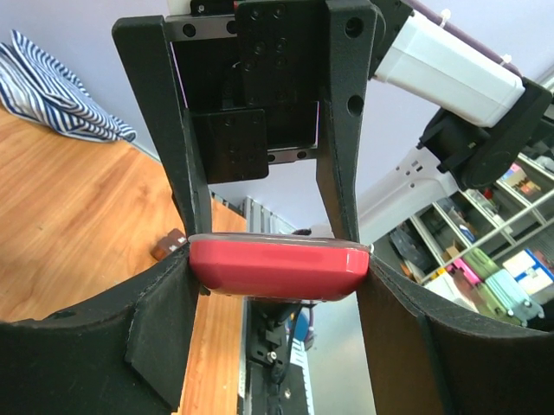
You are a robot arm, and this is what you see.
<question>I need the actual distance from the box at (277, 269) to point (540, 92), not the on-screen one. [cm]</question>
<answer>It's about 35.6 cm.</answer>
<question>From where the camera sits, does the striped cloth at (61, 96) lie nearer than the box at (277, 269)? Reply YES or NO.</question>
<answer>NO</answer>
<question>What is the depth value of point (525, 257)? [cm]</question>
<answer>Close to 350.0 cm.</answer>
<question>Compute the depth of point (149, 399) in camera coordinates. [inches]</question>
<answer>Somewhere near 3.3 in.</answer>
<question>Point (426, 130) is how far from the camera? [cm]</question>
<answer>Approximately 43.5 cm.</answer>
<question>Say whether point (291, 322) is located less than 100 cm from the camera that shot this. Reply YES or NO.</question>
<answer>YES</answer>
